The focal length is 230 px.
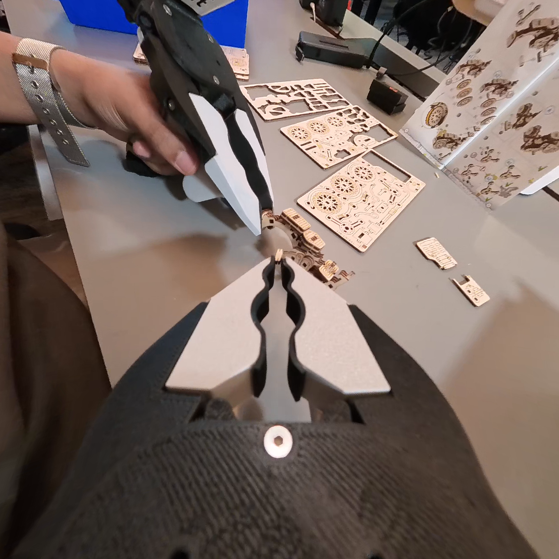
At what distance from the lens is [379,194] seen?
0.284 meters

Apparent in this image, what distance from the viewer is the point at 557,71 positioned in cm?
24.5

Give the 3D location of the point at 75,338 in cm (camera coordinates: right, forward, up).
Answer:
(-14.1, 16.2, -4.1)

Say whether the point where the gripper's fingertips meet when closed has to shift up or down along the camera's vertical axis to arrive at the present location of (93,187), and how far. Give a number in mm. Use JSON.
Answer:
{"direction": "up", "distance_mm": 73}

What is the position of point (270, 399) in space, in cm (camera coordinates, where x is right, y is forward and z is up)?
(-0.6, 16.1, -8.2)

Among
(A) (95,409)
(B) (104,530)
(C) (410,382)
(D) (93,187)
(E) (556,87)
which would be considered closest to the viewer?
(B) (104,530)

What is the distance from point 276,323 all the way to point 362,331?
0.111m

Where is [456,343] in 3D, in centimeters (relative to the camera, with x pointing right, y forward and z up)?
(15.5, 20.4, -5.6)

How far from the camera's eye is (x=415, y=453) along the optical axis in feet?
0.158

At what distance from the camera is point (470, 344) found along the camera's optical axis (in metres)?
0.206

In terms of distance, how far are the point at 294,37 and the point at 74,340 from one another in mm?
663

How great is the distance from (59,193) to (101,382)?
178 millimetres

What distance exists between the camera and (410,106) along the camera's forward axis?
0.421m

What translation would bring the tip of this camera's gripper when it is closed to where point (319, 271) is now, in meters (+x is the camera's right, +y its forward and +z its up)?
(0.031, 0.026, -0.008)

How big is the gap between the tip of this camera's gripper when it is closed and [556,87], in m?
0.361

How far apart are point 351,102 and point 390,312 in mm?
375

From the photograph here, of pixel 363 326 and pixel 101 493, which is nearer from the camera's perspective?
pixel 101 493

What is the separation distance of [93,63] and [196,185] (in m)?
0.117

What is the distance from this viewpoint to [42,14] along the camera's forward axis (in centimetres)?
36.5

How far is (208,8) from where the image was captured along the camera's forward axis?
0.555ft

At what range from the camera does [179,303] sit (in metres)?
0.183

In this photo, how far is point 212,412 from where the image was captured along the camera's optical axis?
5.8 centimetres

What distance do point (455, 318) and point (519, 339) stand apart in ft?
0.205

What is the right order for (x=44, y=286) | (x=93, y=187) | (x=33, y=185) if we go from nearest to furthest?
(x=44, y=286) → (x=93, y=187) → (x=33, y=185)

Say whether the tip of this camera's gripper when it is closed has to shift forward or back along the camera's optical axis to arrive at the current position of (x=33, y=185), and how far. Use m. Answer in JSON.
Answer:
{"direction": "forward", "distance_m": 0.886}

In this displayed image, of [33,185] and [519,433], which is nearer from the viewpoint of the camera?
[519,433]

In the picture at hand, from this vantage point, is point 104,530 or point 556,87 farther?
point 556,87
